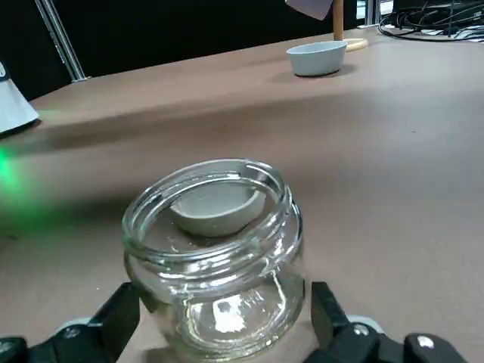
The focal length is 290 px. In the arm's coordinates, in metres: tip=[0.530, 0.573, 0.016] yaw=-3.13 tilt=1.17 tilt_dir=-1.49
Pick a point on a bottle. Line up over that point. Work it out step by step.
Bottle: pixel (214, 262)
Where the gripper would land: (232, 305)
Gap right in the image ~ 0.004 m
Gap up in the image ~ -0.024 m, ignoring height (the point only appears above the landing spot because of the viewpoint)
Image right, in the arm's axes = (cos(yaw), sin(yaw)) = (cos(-3.13), sin(-3.13)) = (-1.000, -0.012)
Image up, in the arm's axes = (-sin(yaw), cos(yaw)) = (0.012, -1.000)
Move = gap right * image right + gap up * image up = 0.004 * (-1.000, -0.012) + (-0.024) * (0.012, -1.000) = (-0.004, 0.024) m
Target = tip + move = (0.530, 0.573) + (-0.004, 0.024) = (0.526, 0.597) m
Distance to move = sqrt((-0.004)**2 + 0.024**2) = 0.024 m
Already lined up (within 0.02 m)? 0.024 >= 0.02, so no
